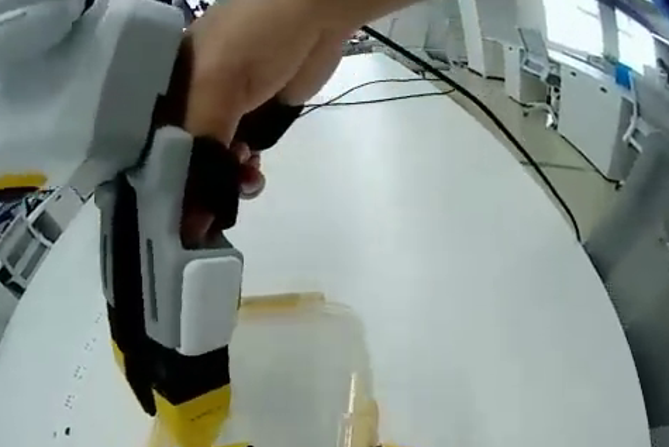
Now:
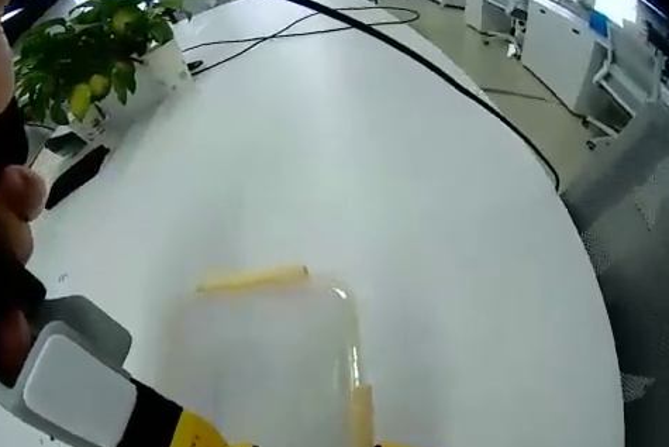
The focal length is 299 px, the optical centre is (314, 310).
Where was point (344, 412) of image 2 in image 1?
[345, 429]
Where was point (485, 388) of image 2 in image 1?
[493, 413]
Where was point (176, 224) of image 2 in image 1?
hidden
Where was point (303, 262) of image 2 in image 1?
[321, 290]
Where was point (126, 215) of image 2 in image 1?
hidden
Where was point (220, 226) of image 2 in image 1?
[251, 258]
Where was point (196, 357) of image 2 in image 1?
hidden
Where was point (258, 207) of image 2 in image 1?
[286, 244]
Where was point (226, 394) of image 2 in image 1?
[232, 403]
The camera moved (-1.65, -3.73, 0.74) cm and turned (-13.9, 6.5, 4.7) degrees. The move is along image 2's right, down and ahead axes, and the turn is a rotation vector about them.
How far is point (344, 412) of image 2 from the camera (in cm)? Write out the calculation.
In image 1: (345, 429)
Lens distortion: too large to triangulate
Depth: about 18.8 cm
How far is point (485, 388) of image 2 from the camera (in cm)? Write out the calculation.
In image 1: (493, 413)
Lens distortion: too large to triangulate
Depth: about 17.5 cm
